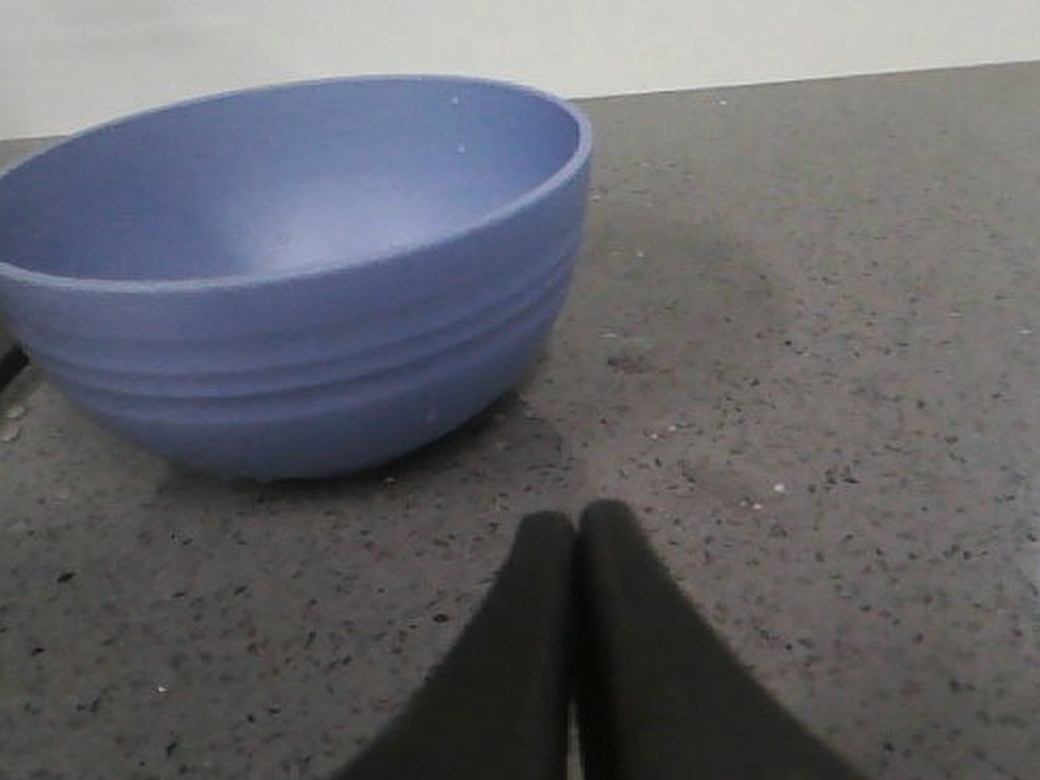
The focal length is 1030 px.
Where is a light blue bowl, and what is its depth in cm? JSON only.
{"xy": [289, 280], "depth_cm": 18.9}
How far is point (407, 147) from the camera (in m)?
0.325
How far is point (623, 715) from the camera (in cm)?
7.5
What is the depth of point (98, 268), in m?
0.278
